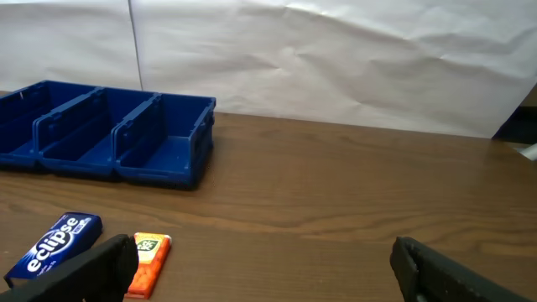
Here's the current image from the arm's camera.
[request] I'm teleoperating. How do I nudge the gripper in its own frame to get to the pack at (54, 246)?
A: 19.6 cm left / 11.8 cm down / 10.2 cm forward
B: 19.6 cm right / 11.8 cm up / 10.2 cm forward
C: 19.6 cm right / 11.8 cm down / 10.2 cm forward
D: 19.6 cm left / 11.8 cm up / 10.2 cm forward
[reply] A: 19.6 cm left / 11.8 cm down / 10.2 cm forward
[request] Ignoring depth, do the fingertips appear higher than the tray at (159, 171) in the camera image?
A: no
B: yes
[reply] A: no
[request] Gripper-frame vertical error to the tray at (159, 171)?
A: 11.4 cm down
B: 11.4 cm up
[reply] A: 11.4 cm down
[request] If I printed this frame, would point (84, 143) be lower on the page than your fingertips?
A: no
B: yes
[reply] A: no
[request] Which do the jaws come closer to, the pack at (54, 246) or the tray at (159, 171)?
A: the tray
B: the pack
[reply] B: the pack
